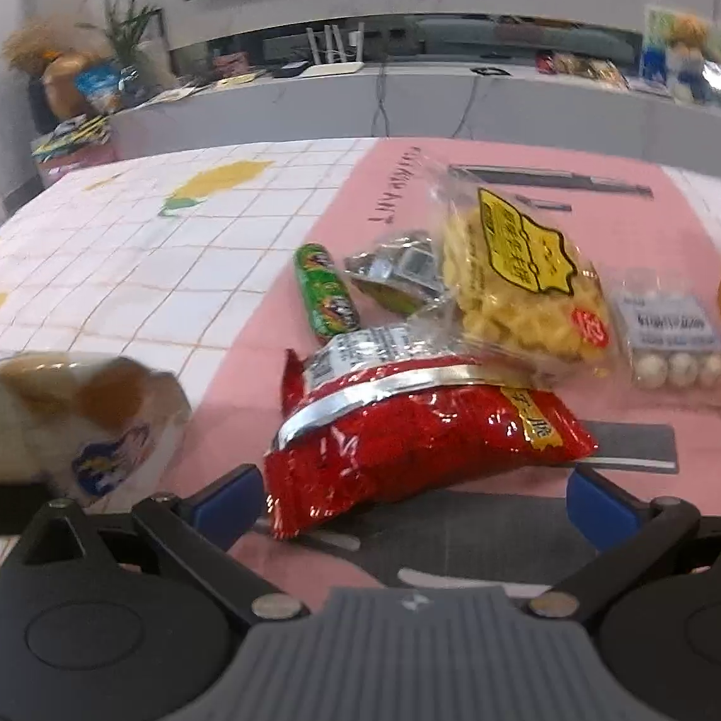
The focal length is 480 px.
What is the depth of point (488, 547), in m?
0.148
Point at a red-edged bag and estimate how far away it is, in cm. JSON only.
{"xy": [387, 415], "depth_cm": 15.9}
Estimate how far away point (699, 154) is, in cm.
116.0
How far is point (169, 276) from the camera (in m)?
0.276
